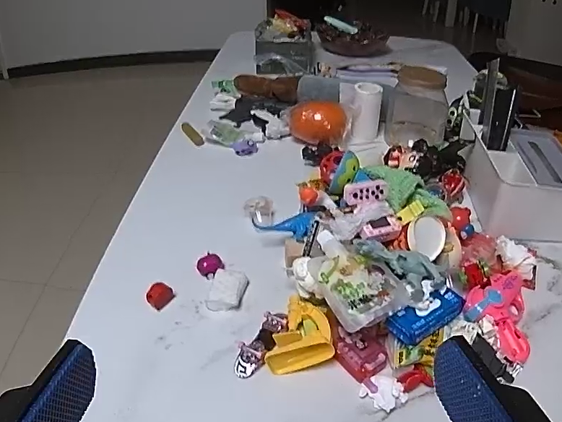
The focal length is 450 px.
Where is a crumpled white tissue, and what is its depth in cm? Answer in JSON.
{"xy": [228, 293], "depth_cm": 52.5}
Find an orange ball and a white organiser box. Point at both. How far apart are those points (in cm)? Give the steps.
Orange ball: pixel (318, 121), depth: about 77.5 cm
White organiser box: pixel (527, 188), depth: about 54.4 cm
Gap in the image plane: about 30.4 cm
Depth gap = 77.5 - 54.4 = 23.1 cm
Total distance = sqrt(gap in the image plane^2 + depth gap^2) = sqrt(30.4^2 + 23.1^2) = 38.2 cm
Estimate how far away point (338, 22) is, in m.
1.27
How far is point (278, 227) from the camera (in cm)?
57.9
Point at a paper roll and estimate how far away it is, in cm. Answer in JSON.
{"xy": [367, 110], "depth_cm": 79.8}
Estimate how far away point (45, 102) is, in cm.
286.3
